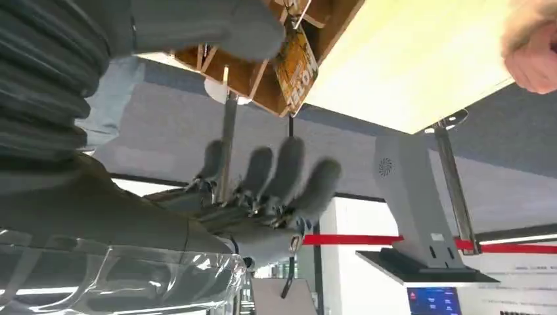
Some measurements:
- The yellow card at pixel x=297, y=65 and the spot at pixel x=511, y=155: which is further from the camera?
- the spot at pixel x=511, y=155
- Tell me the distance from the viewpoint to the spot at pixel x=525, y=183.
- 3.15 metres
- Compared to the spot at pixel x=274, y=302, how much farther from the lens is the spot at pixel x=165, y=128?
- 0.66 metres
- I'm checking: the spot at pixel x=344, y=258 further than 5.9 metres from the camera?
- no
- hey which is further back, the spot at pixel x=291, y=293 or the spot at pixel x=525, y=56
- the spot at pixel x=291, y=293
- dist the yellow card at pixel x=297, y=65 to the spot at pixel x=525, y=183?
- 4.05 metres
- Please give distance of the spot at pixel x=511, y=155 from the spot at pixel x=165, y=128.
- 2.90 metres
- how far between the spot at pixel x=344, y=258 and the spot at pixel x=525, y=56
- 3.33 metres
